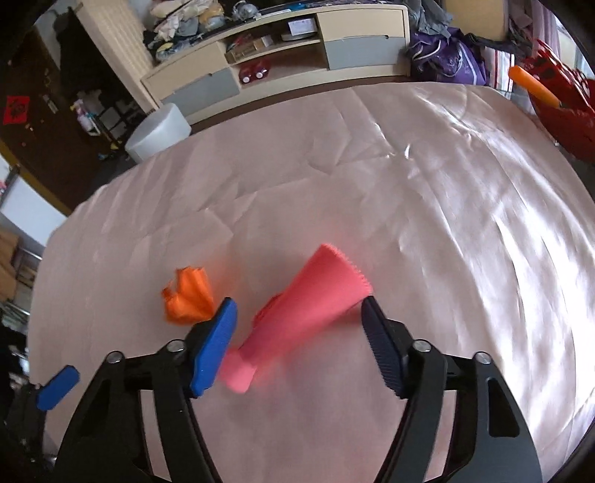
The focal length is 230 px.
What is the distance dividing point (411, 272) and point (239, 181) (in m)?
0.16

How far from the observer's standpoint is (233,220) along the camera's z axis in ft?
0.57

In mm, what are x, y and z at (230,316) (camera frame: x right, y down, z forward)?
(-33, 35, 105)

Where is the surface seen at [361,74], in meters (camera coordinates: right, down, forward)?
(0.357, -0.937, 0.974)

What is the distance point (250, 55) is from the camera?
0.89 m

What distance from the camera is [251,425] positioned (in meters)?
0.10

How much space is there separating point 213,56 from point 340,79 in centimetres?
69.4

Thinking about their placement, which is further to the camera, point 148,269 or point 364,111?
point 364,111

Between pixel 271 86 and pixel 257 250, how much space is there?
1235mm

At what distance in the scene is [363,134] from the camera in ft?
0.62

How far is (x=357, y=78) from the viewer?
996mm

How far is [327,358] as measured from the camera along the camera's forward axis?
0.11m

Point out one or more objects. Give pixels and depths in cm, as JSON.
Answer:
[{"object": "pink paper cone", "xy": [301, 320], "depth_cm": 10.4}, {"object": "pink-draped tabletop", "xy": [428, 193], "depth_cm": 14.4}]

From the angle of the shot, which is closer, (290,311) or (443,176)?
(290,311)

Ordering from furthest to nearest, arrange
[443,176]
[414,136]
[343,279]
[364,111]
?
[364,111], [414,136], [443,176], [343,279]

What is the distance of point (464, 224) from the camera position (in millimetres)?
126

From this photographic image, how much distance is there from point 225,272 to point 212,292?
1.7 centimetres

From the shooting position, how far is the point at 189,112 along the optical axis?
3.505ft
